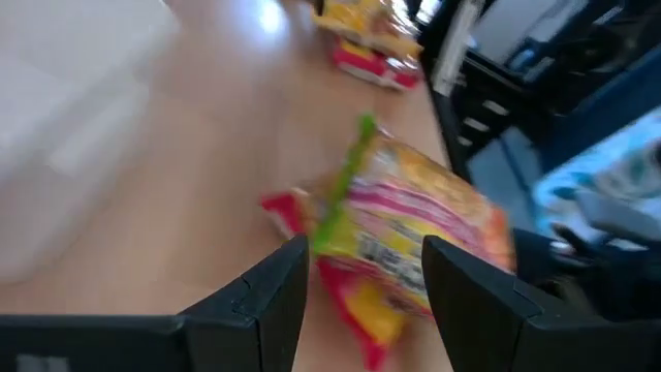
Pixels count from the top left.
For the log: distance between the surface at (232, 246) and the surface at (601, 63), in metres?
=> I get 0.623 m.
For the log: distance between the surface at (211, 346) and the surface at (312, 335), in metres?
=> I get 0.159 m.
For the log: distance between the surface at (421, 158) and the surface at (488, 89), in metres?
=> I get 0.436 m.
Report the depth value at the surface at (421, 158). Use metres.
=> Somewhere near 0.216 m.
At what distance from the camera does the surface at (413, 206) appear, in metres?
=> Approximately 0.191 m.
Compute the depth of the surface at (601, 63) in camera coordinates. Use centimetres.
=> It's 51.9 cm away.
